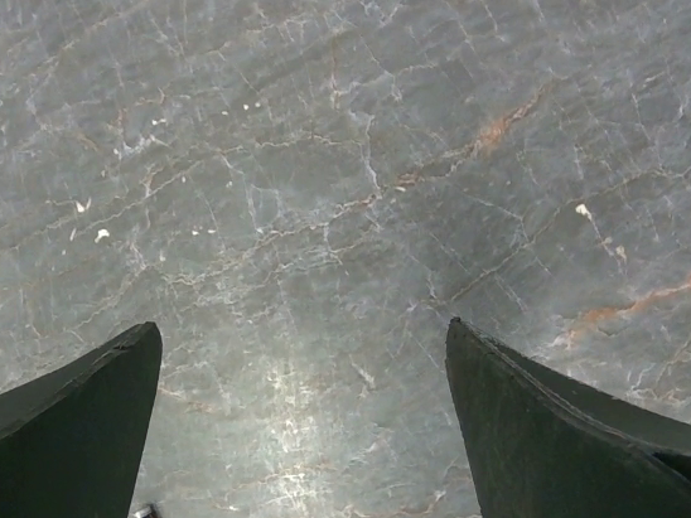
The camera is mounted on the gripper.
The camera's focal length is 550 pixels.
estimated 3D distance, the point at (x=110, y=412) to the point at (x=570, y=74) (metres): 0.254
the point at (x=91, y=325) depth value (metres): 0.323
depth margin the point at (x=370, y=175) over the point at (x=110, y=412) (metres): 0.182
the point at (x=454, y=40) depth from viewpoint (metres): 0.285
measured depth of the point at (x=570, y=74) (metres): 0.269
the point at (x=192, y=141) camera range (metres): 0.318
